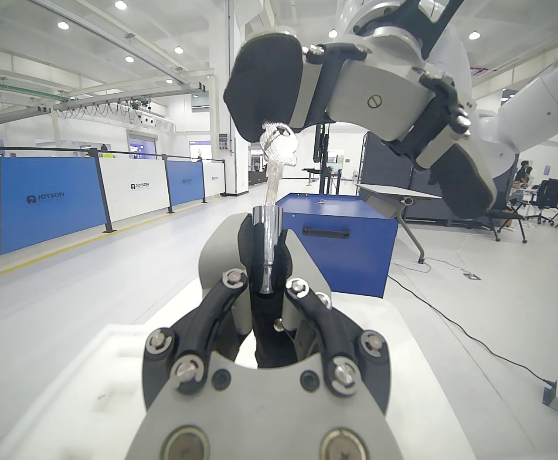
<question>Please tell me the depth of the point at (187, 46) as seen from the camera. I need it in m.</question>
<answer>4.77m.</answer>
<question>From the camera's point of view, is the point at (60, 311) or the lock seen at (266, 253) farther away?</question>
<answer>The point at (60, 311).</answer>
<question>Give the depth of the point at (481, 253) relative to the camera. I need it in m.</question>
<answer>2.46m.</answer>
<question>depth from camera for the point at (243, 36)
I need it in m.</question>
<answer>4.75m.</answer>
<question>Can you tell how far the point at (486, 321) is from the camera (m)?</question>
<answer>1.34m.</answer>
<question>Estimate the camera's range to the point at (98, 291). I need it in m.</question>
<answer>1.61m.</answer>
<question>Tell me the distance from the camera to the point at (384, 131). I need it in m.</question>
<answer>0.14m.</answer>
<question>how far away is the point at (384, 131) from the point at (187, 46)
I need it in m.</question>
<answer>6.73m.</answer>
